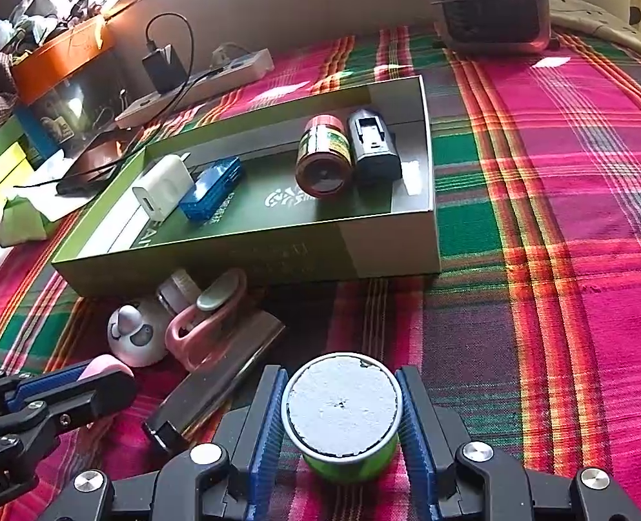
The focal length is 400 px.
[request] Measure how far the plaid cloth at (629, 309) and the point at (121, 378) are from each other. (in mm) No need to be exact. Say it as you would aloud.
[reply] two hundred fifteen millimetres
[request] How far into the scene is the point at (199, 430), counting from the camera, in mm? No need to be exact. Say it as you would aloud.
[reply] one hundred forty-nine millimetres
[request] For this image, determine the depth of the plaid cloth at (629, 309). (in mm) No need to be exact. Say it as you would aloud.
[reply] one hundred twenty-three millimetres
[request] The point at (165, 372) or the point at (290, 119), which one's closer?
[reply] the point at (165, 372)
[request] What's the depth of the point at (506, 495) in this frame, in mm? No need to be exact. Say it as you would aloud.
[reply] fifty-nine millimetres
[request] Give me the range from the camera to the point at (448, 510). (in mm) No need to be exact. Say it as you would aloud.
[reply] sixty-three millimetres
